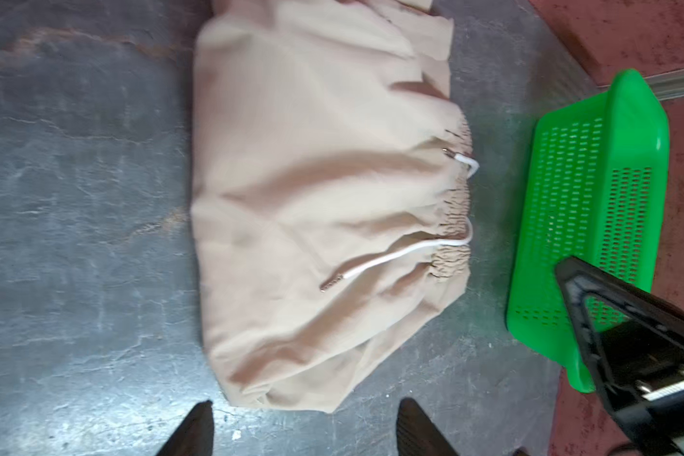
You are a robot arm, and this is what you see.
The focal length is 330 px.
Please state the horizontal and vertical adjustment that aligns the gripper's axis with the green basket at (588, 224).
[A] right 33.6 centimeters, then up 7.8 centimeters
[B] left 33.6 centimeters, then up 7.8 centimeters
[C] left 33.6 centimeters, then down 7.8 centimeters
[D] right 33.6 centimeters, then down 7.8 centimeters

D

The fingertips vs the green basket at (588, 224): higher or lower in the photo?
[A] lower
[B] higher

A

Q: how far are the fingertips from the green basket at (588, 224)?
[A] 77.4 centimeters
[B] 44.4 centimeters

B

